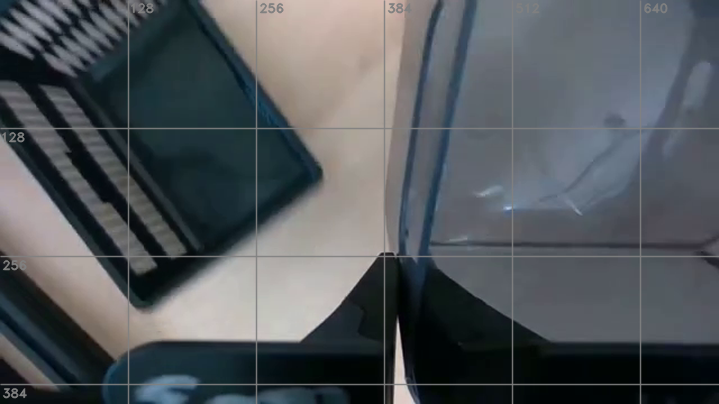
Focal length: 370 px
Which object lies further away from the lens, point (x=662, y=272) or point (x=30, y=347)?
point (x=30, y=347)

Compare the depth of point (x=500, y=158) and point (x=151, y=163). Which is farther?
point (x=151, y=163)

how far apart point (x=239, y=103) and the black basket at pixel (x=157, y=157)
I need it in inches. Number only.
2.5

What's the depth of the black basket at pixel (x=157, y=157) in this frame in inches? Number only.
8.9

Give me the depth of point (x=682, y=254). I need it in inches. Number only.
7.9

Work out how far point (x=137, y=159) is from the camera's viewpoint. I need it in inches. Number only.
8.9

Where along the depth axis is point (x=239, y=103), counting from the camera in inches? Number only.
8.7

